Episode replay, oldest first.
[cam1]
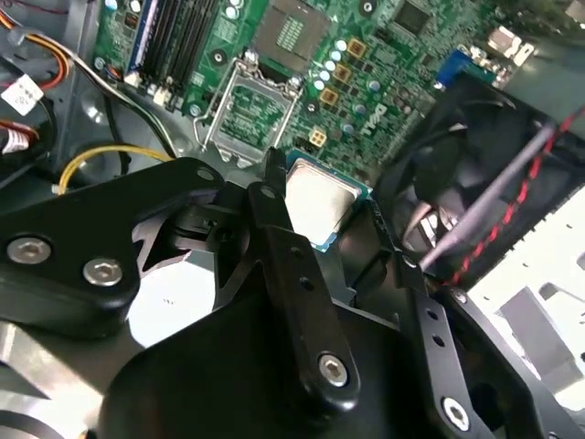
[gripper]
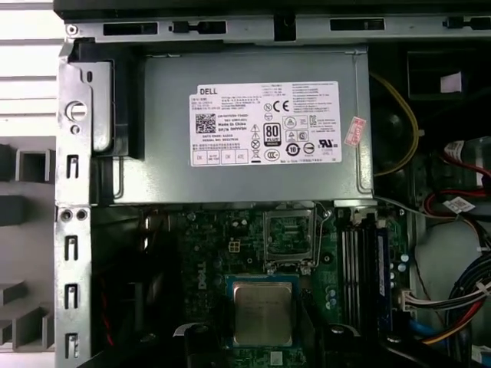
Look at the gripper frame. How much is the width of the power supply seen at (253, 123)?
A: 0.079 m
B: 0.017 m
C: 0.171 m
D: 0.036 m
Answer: A
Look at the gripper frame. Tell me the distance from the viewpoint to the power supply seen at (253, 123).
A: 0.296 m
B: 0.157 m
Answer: B
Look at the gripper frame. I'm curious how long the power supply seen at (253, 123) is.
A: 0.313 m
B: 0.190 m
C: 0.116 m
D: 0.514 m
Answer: C
